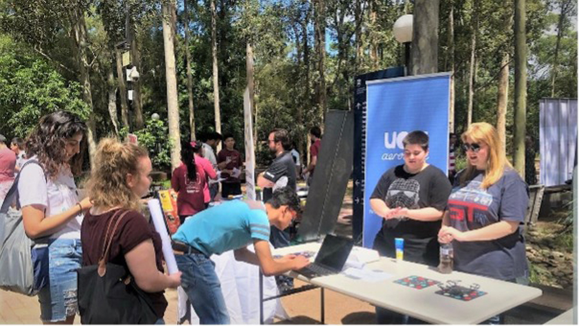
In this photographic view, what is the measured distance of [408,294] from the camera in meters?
2.38

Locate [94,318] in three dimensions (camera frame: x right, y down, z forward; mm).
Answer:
(-763, 610, 1839)

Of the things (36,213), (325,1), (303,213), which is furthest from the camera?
(325,1)

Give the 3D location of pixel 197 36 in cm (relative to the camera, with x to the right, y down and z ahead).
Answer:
(-451, -623, 2308)

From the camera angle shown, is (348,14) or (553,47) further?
(553,47)

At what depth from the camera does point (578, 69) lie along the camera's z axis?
6.84 ft

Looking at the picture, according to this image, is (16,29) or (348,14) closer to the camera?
(16,29)

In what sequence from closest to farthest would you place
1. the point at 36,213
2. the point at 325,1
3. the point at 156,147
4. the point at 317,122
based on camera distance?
the point at 36,213
the point at 156,147
the point at 325,1
the point at 317,122

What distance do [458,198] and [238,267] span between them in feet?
5.89

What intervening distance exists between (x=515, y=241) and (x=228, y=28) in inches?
840

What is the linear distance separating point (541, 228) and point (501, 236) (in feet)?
20.2

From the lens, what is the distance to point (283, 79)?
104ft

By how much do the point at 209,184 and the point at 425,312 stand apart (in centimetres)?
532

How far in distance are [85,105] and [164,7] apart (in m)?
4.47

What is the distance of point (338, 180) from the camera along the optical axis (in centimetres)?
655

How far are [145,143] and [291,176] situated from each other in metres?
10.4

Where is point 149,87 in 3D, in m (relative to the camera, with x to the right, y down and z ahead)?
(-7.83, -4.23, 26.19)

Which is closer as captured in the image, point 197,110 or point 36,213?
point 36,213

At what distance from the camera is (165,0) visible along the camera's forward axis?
13906mm

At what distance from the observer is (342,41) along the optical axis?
19203 millimetres

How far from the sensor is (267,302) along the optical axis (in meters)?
3.85

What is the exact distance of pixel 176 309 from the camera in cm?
439

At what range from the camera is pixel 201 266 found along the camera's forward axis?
261 cm
